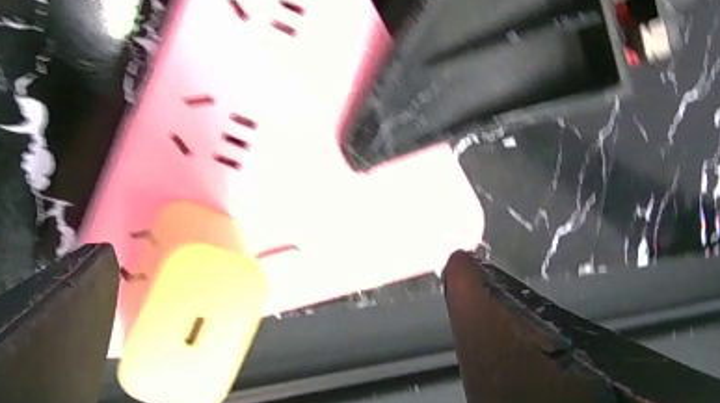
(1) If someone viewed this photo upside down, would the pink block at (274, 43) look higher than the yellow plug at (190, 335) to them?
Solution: no
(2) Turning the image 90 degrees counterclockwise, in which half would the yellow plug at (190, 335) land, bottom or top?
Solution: bottom
